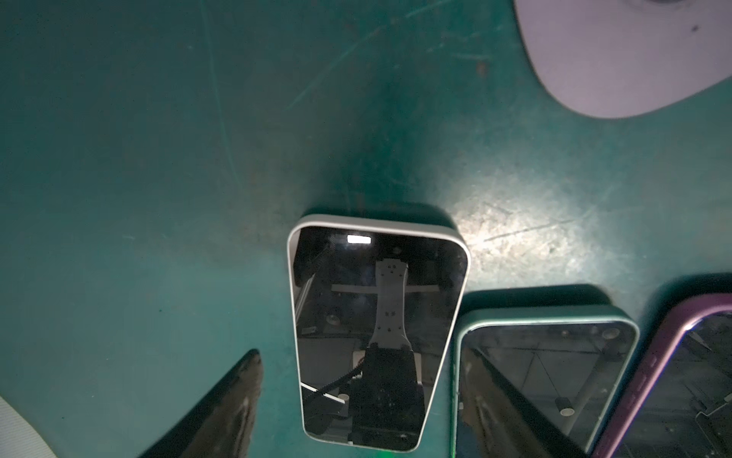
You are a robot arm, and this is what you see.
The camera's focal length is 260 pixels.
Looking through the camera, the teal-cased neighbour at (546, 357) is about 11.9 cm away.
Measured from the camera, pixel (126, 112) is 9.6 cm away.
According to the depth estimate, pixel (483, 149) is 9.0 cm from the camera.
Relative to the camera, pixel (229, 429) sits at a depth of 7.2 cm.
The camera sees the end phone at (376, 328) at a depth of 12.1 cm.
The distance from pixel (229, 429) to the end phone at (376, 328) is 6.6 cm.
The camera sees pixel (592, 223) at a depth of 9.7 cm.
